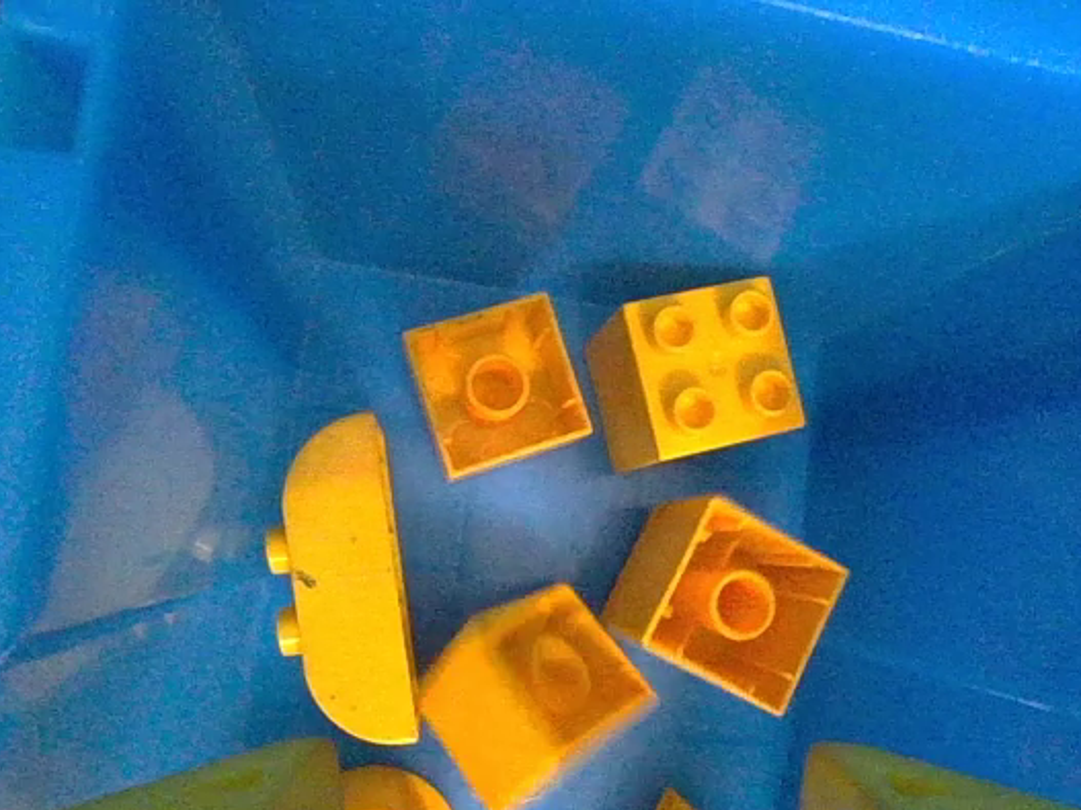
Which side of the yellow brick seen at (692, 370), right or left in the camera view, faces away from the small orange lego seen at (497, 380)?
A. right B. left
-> A.
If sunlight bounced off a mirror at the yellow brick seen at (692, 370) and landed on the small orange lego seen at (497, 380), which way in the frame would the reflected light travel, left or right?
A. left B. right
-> A.
